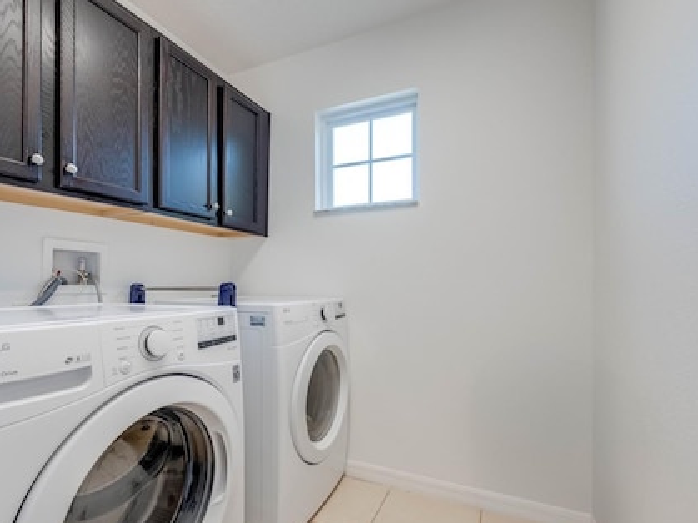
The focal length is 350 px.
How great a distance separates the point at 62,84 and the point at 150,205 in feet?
1.40

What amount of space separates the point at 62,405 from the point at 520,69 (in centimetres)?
189

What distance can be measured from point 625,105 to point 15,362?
1578 mm

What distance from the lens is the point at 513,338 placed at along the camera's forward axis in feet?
4.85

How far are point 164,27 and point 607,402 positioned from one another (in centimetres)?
250

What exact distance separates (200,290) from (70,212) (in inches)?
27.7

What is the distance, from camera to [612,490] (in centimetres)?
109

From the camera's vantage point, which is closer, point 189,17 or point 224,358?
point 224,358

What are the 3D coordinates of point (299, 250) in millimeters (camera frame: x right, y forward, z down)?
(-274, 1909, -44)

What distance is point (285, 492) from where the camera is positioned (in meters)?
1.19

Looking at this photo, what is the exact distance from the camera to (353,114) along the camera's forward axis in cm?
195

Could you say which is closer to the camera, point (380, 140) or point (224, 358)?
point (224, 358)

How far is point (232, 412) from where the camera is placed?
874mm

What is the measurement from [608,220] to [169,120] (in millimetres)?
1655

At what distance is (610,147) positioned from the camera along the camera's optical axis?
122 cm

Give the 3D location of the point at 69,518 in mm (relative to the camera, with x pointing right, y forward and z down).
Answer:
(-565, 657, 523)

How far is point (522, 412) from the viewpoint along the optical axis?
1.44m

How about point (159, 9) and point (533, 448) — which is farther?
point (159, 9)

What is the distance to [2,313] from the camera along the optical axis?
0.87 m

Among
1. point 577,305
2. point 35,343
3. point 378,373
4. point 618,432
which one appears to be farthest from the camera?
point 378,373

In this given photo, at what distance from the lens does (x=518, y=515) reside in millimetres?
1394

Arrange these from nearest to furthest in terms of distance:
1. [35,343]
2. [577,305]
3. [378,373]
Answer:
[35,343]
[577,305]
[378,373]

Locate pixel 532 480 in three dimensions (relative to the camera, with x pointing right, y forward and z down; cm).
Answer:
(76, 140, 92)
